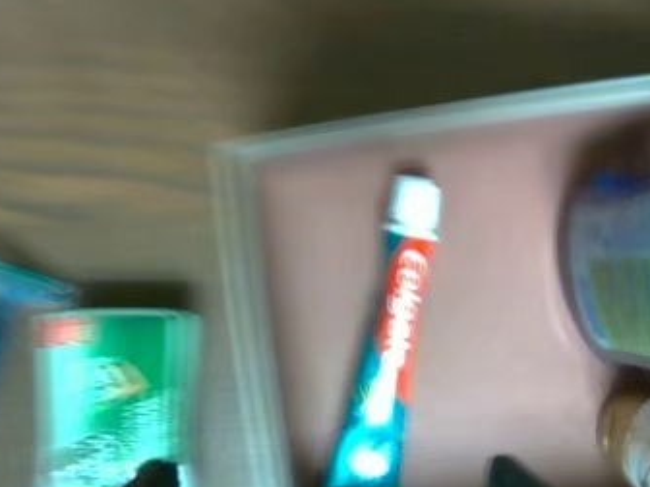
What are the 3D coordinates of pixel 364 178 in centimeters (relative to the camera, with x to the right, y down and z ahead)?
(1.7, -2.8, 27.7)

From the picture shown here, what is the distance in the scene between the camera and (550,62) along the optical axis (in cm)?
28.2

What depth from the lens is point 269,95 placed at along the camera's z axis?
10.99 inches

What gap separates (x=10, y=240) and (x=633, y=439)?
27.4 cm

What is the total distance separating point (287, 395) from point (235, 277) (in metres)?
0.06

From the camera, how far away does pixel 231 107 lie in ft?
0.91

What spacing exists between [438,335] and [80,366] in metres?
0.15

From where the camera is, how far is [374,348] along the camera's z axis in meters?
0.27

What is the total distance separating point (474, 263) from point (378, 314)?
4.8cm

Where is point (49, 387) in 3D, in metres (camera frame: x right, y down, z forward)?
(-0.111, 0.058, 0.248)

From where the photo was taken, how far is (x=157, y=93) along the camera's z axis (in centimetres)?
27.8

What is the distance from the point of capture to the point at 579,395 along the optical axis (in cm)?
27.6

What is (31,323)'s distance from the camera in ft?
0.90

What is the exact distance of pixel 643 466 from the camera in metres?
0.23

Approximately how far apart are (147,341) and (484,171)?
16.0 cm

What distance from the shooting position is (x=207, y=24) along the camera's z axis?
0.28 metres

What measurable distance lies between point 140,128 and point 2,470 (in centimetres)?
16.4

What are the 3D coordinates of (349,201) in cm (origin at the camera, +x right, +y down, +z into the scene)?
(1.0, -1.8, 27.7)
